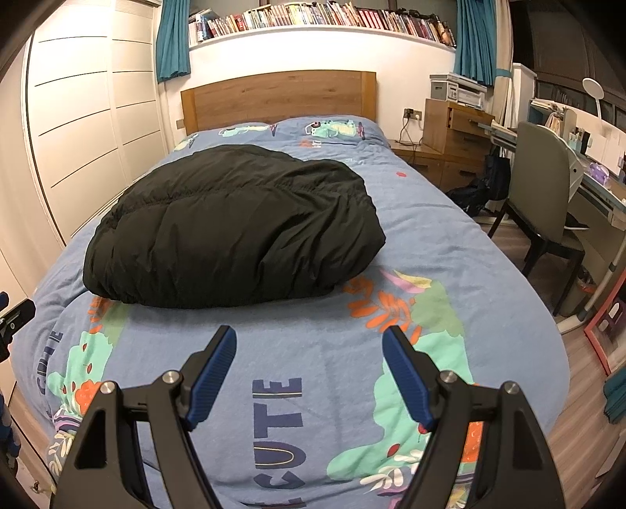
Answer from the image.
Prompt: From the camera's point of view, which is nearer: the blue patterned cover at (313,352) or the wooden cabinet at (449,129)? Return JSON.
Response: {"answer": "blue patterned cover"}

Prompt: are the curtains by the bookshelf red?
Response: no, they're teal

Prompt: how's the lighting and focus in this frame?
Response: bright indoor light, mostly sharp

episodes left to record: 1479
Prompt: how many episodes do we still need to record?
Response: 1479 episodes

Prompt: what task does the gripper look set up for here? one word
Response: folding

